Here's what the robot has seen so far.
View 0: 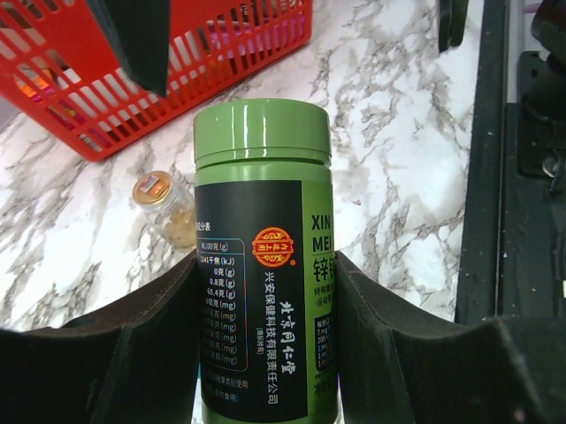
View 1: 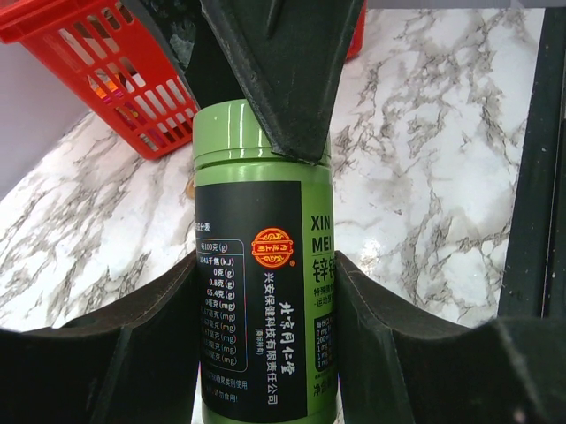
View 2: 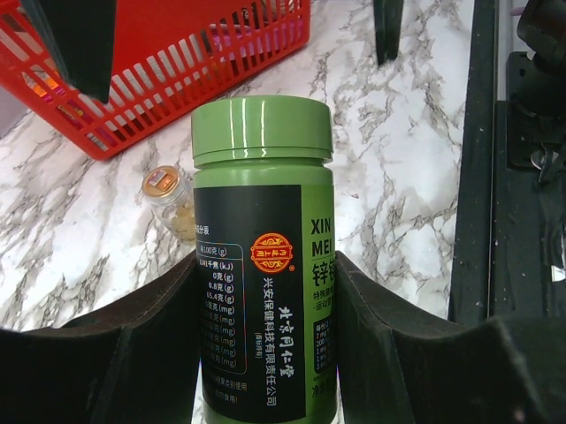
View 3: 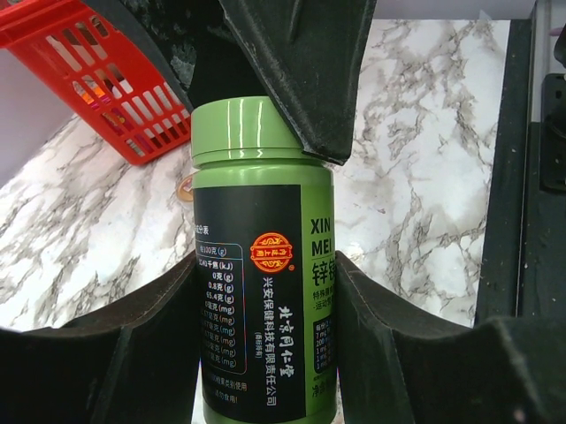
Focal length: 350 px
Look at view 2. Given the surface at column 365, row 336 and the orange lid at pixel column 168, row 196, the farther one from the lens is the orange lid at pixel column 168, row 196.
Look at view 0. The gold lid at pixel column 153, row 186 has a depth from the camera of 12.4 in.
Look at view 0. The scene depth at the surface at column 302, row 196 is 4.1 in.
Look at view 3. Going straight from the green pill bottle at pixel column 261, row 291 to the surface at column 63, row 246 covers 18.4 in.
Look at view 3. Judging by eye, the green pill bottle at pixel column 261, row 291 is 4.0 in from the camera.
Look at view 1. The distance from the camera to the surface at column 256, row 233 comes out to 4.0 in.
